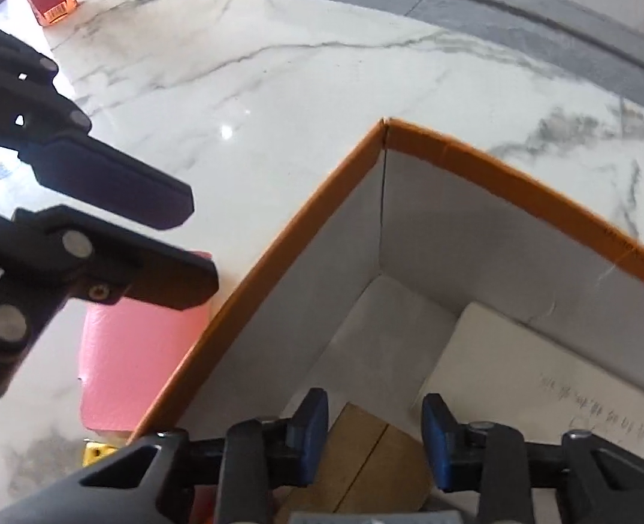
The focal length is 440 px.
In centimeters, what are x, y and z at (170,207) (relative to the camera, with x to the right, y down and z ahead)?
(-4.9, -1.8, 13.8)

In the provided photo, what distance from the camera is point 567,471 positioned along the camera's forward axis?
7.3 centimetres

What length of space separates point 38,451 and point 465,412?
24.2 centimetres

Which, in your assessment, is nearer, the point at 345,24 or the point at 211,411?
the point at 211,411

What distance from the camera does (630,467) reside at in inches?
2.45

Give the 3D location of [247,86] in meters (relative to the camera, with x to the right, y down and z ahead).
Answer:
(-0.063, -0.141, 0.340)

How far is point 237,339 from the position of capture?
5.13 inches

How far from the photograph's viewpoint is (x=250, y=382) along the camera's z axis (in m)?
0.153

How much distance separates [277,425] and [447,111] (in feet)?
0.899

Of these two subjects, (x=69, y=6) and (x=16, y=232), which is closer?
(x=16, y=232)

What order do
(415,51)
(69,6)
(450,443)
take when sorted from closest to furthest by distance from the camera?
(450,443)
(415,51)
(69,6)

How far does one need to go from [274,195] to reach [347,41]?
0.178 meters

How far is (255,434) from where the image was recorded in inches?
3.73

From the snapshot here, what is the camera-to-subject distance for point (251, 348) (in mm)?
142

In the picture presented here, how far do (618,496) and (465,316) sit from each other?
14.4 cm

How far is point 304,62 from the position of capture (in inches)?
13.78

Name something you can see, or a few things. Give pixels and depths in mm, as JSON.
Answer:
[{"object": "brown cardboard packet", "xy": [366, 462], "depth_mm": 137}, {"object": "white flat box", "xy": [552, 373], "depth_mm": 179}]

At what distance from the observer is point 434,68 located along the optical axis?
13.25 inches
